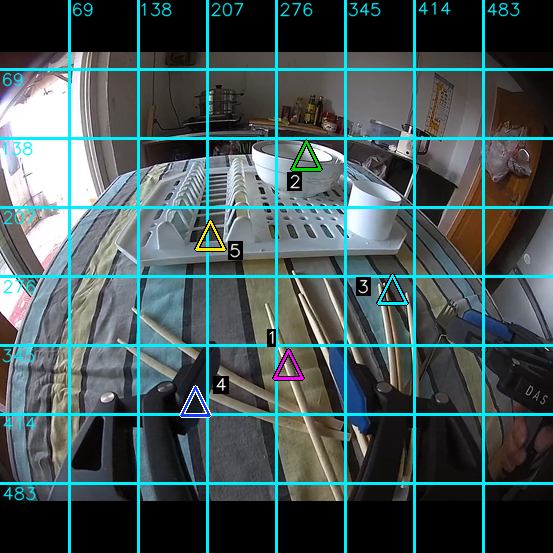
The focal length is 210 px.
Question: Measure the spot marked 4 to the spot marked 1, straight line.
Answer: 8.3 centimeters

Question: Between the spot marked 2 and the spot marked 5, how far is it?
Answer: 23.9 centimeters

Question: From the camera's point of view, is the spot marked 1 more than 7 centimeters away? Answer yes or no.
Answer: yes

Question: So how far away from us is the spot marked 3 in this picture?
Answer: 21.2 centimeters

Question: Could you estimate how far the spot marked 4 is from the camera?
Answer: 7.5 centimeters

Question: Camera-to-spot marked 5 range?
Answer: 23.6 centimeters

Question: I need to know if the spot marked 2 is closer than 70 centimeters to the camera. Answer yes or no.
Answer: yes

